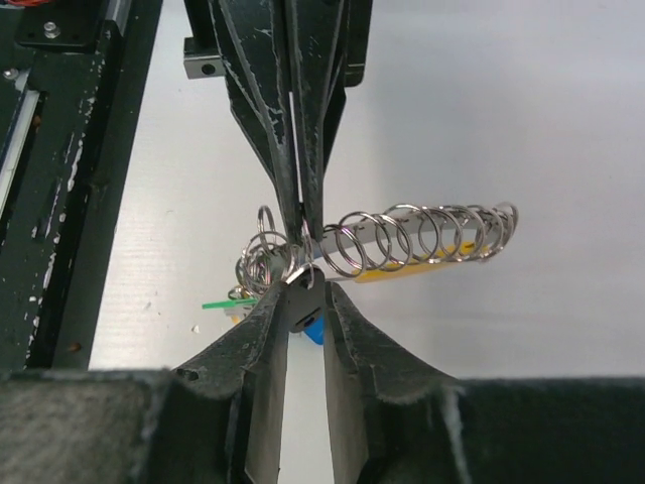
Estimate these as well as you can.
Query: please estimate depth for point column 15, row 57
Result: Somewhere near 378 mm.
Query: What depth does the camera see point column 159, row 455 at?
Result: About 31 mm from the camera.
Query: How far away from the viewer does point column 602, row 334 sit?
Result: Somewhere near 327 mm.
